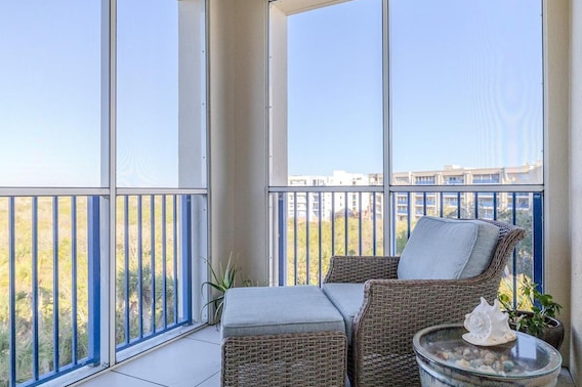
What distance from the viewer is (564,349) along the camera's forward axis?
2.40 metres

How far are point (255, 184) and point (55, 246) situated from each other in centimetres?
154

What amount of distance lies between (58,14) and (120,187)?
99 cm

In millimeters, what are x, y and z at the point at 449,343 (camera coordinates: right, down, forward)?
(639, 606, 1641)

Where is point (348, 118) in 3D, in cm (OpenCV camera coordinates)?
(44, -58, 311)

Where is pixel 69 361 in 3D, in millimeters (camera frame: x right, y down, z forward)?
(-1296, 984, 2372)

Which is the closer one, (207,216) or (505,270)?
(505,270)

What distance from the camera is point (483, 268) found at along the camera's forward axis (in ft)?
6.45

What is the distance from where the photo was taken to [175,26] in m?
3.06

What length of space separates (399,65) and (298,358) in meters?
2.14

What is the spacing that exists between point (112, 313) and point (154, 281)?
53 centimetres

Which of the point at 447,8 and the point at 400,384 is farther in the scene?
the point at 447,8

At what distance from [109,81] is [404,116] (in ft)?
6.43

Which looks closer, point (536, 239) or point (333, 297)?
point (333, 297)

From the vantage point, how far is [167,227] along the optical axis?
3075mm

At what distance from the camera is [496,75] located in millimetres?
2621

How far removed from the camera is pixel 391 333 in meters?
1.86

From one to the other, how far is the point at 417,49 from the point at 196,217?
207 cm

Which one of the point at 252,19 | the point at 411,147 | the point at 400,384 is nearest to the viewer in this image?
the point at 400,384

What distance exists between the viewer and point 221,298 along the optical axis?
3.25m

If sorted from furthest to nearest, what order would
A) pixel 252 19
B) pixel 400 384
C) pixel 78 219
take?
pixel 252 19 → pixel 78 219 → pixel 400 384

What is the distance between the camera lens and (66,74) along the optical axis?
7.27 ft

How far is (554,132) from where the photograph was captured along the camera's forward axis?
242 centimetres
